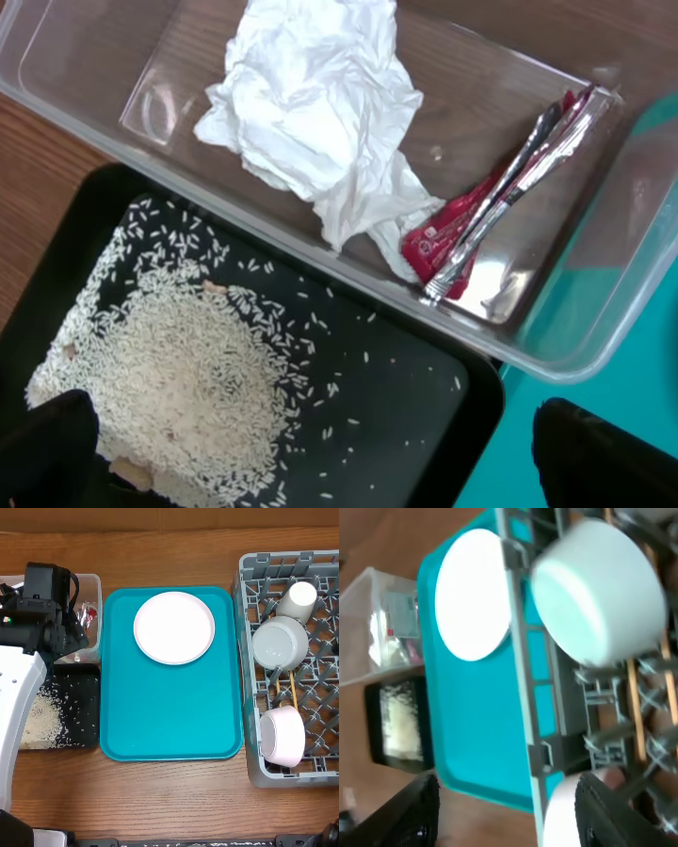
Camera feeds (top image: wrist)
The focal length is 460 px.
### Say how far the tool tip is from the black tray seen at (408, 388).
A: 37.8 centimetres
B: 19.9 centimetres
B

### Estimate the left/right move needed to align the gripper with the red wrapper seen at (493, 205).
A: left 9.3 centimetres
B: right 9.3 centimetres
B

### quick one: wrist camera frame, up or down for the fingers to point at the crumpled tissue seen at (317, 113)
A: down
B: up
B

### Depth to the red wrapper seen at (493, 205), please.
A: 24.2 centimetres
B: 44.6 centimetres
A

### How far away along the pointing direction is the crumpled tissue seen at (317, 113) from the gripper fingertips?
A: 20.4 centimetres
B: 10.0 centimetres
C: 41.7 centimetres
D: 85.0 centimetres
A

